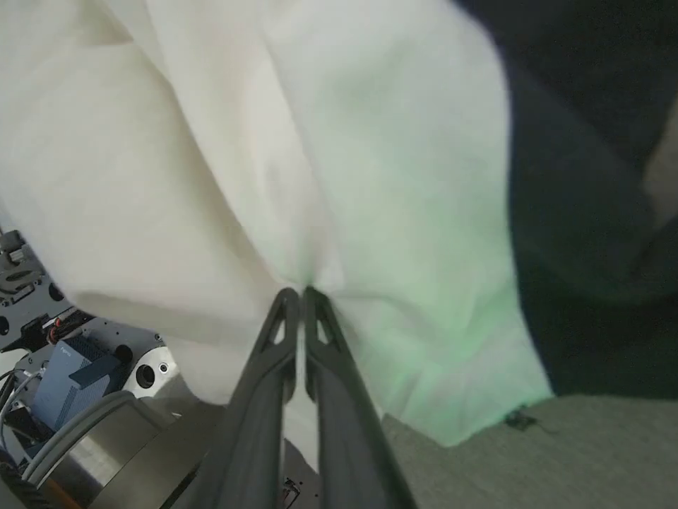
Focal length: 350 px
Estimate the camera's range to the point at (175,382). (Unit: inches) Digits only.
13.3

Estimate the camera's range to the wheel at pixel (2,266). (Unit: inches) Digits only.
13.6

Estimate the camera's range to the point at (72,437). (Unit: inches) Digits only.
9.6

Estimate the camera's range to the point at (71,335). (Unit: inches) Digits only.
14.3

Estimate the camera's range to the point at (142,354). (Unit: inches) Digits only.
13.9

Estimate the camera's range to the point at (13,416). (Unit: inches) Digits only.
13.1

